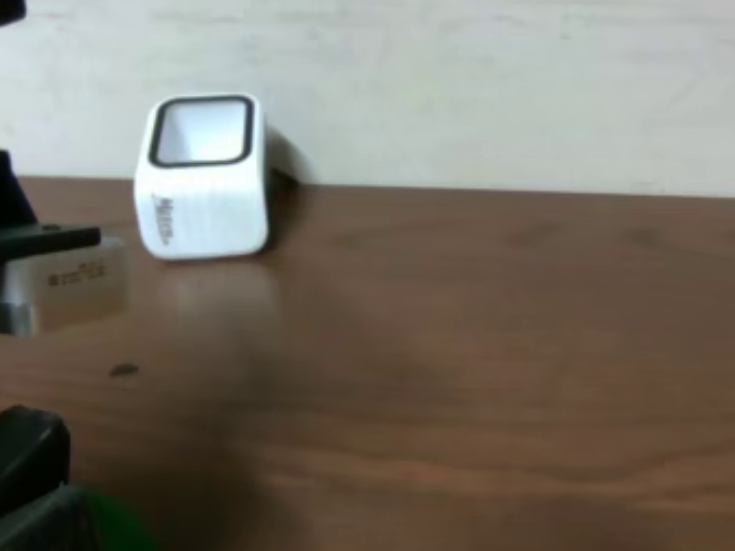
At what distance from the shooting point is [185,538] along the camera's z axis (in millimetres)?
307

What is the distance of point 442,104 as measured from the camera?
578 millimetres

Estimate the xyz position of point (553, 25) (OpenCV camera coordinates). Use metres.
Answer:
(0.142, -0.189, 0.529)

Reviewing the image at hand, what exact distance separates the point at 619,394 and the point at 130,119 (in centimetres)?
48.0

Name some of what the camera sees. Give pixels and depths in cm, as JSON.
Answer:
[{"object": "scanner", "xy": [207, 178], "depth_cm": 49.9}]

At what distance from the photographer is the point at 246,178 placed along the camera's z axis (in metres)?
0.499

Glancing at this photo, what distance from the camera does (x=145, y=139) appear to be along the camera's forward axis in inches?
20.79

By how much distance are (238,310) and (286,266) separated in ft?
0.194

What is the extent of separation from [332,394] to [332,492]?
7.0 cm

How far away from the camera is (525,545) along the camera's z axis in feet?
0.942

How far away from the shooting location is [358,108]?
59.5 centimetres

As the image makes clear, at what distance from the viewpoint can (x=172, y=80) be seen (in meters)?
0.617

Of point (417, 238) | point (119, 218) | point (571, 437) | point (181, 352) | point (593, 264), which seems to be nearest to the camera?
point (571, 437)

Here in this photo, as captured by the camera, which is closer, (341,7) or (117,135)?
(341,7)

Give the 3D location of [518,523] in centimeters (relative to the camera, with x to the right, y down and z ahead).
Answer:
(6.5, 10.6, 29.6)

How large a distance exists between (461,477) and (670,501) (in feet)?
0.306

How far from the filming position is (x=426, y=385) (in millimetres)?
384

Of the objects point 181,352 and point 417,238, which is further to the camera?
point 417,238
